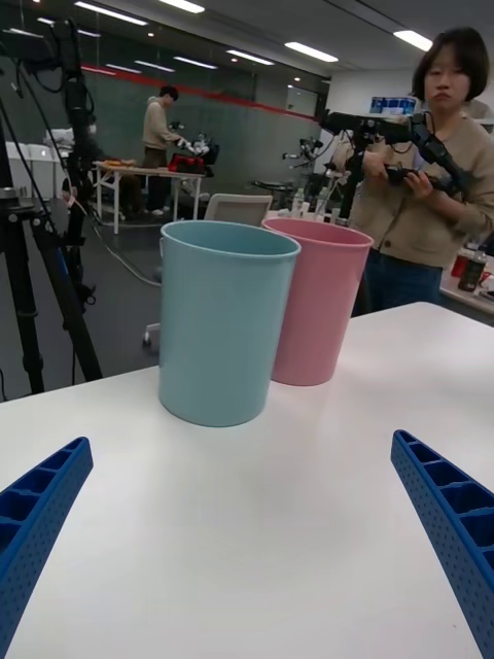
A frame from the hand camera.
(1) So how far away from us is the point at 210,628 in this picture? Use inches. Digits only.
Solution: 10.8
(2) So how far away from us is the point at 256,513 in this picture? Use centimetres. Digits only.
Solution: 37.0
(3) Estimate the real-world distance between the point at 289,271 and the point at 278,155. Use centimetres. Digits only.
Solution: 608.0
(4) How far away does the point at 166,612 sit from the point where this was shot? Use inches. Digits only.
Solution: 11.0
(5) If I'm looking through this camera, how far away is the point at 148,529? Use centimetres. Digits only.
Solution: 33.7
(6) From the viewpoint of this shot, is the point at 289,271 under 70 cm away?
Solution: yes
